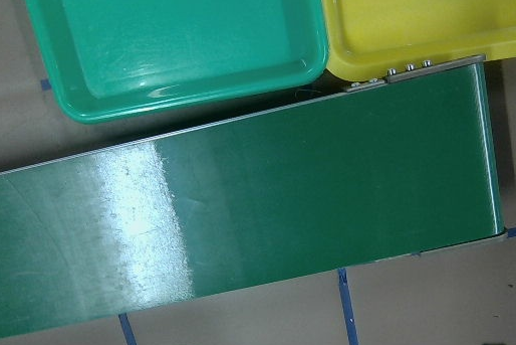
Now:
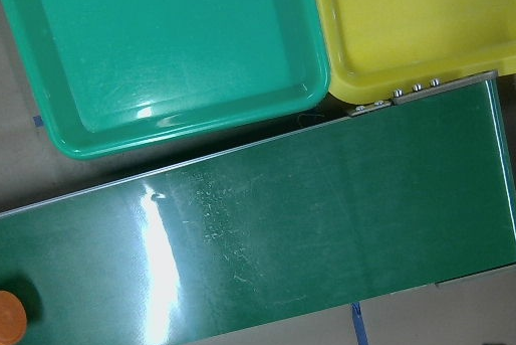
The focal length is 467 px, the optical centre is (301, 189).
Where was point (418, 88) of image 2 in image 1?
[410, 67]
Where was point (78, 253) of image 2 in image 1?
[82, 212]
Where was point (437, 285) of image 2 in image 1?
[419, 254]
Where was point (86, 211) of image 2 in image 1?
[92, 172]
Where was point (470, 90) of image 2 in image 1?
[459, 71]
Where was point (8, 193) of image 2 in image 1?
[13, 154]
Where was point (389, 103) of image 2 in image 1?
[382, 81]
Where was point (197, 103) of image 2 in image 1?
[200, 73]
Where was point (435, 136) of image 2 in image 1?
[424, 114]
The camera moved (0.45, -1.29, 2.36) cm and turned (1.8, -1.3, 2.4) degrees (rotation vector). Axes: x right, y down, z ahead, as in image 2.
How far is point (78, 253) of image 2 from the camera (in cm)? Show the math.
Match in image 1: (82, 212)
Lens distortion: small
With the camera's turn undone = (82, 212) rotated by (-1.8, 1.3, -2.4) degrees = (96, 235)
Disparity in x = 96 - 78 = 18 px
Pixels from centre = 96 - 301 = -205 px
Depth = (focal length × move right - pixels from centre × move ahead) / disparity = (467 × 0.45 - (-205) × 2.36) / 18 = (210.15 - (-483.8)) / 18 = 693.95 / 18 = 38.6 cm
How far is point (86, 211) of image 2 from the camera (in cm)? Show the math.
Match in image 1: (92, 172)
Lens distortion: small
With the camera's turn undone = (92, 172) rotated by (-1.8, 1.3, -2.4) degrees = (104, 195)
Disparity in x = 104 - 86 = 18 px
Pixels from centre = 104 - 301 = -197 px
Depth = (focal length × move right - pixels from centre × move ahead) / disparity = (467 × 0.45 - (-197) × 2.36) / 18 = (210.15 - (-464.92)) / 18 = 675.07 / 18 = 37.5 cm
